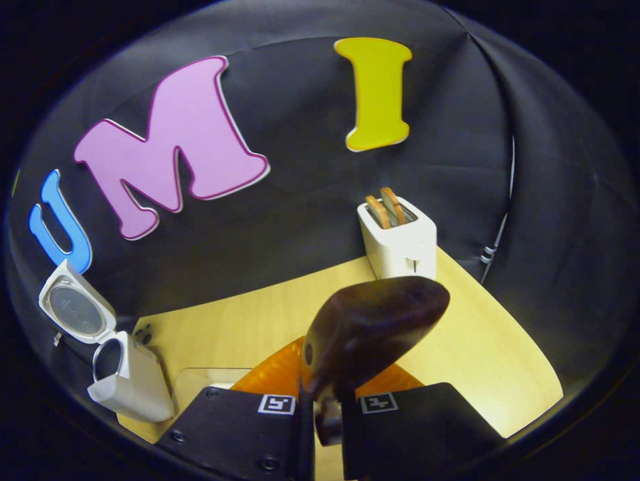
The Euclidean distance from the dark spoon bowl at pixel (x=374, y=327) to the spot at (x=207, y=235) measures 17.7 inches.
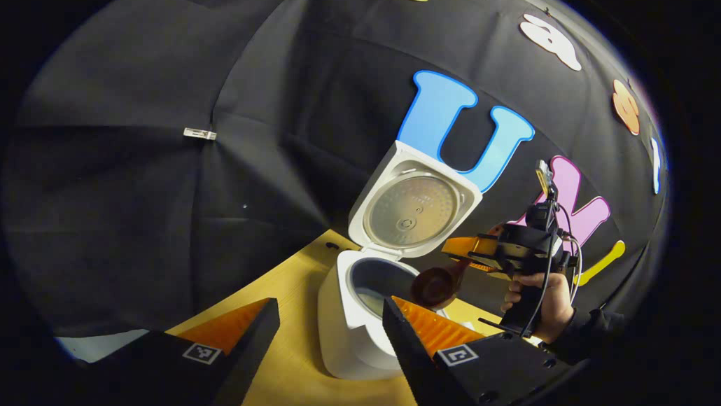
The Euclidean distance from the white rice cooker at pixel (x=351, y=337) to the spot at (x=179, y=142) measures 23.4 inches.
